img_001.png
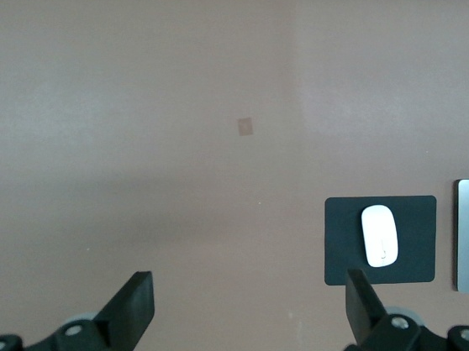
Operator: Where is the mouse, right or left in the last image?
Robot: Right.
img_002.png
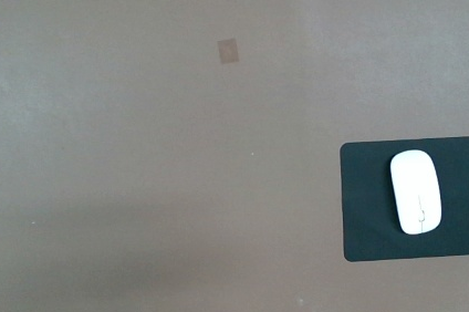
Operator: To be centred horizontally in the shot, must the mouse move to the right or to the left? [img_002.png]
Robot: Left.
